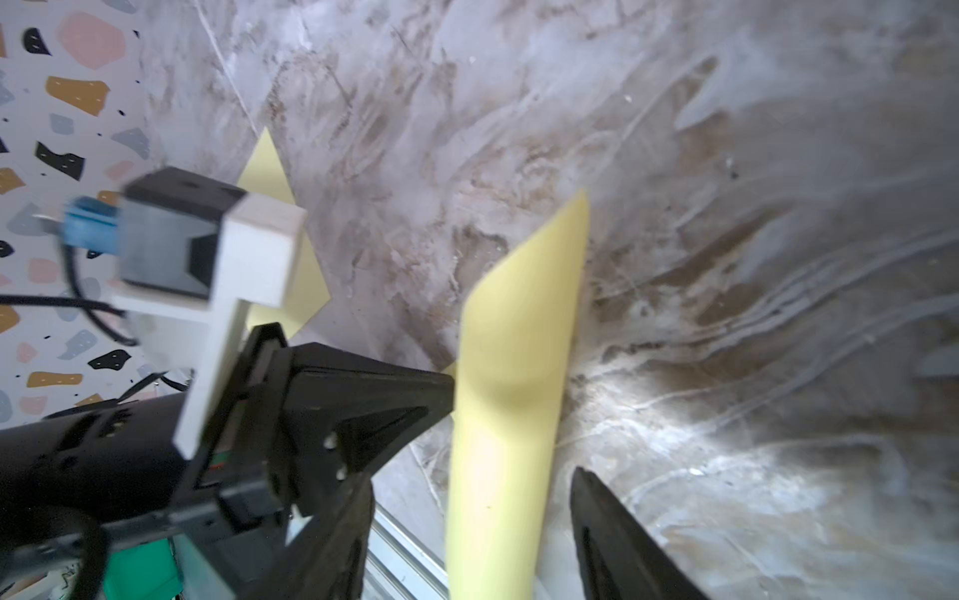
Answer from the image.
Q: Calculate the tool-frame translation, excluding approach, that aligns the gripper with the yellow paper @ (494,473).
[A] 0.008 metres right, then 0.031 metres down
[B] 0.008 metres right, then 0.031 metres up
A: [A]
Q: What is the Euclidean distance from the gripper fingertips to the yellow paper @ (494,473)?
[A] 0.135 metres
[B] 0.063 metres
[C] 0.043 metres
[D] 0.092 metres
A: [C]
